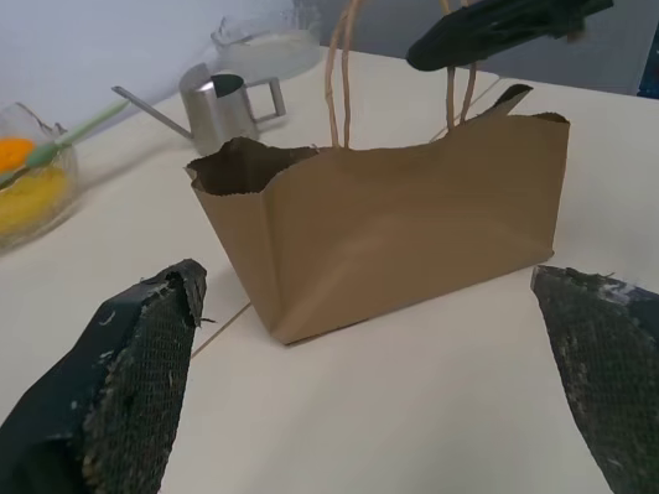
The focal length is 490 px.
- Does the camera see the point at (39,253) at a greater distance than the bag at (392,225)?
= yep
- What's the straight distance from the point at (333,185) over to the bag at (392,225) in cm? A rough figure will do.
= 5
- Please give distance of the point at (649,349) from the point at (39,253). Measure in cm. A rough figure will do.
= 49
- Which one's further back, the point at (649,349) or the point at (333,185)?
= point at (333,185)
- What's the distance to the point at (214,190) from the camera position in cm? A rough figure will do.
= 28
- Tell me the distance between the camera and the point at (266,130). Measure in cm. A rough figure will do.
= 59
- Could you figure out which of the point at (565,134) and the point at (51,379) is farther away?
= point at (565,134)
